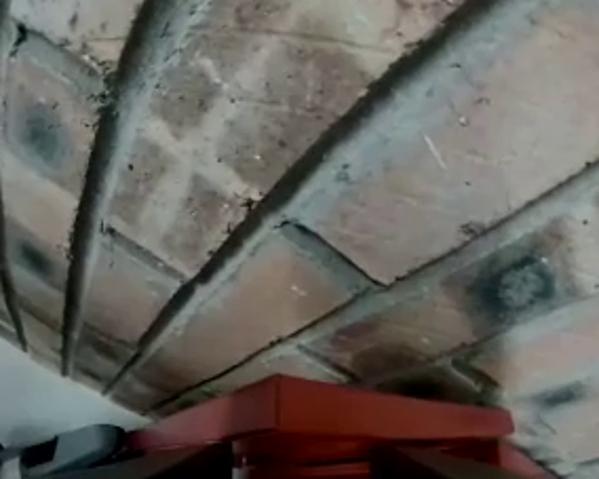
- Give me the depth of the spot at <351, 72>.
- 8.0 cm
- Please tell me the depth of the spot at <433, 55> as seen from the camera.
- 7.3 cm
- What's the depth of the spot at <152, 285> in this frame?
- 16.1 cm
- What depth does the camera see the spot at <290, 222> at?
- 11.7 cm
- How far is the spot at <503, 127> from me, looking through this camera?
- 7.9 cm
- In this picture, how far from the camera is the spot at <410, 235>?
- 10.9 cm
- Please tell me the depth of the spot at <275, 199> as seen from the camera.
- 11.2 cm
